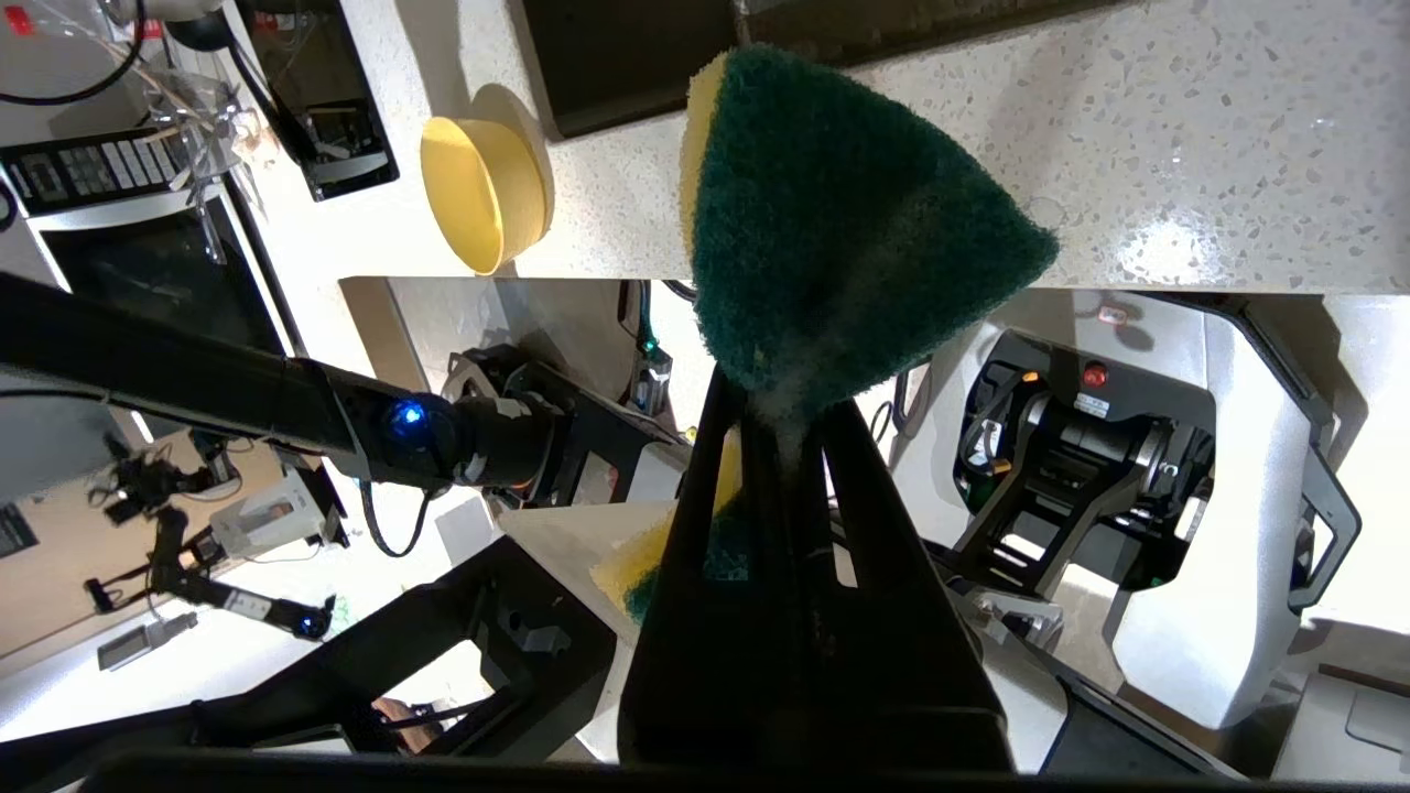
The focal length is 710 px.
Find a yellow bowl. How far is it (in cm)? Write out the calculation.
Pixel: (501, 188)
Endpoints: (457, 120), (512, 257)
Size in the image = √((512 − 457)² + (257 − 120)²) = 148 px
Physical size ≈ 10.2 cm
Depth = focal length × physical size / size in the image = 710 × 10.2 / 148 = 48.9 cm
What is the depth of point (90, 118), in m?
1.059
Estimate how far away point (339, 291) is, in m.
1.161
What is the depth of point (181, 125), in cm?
104.6
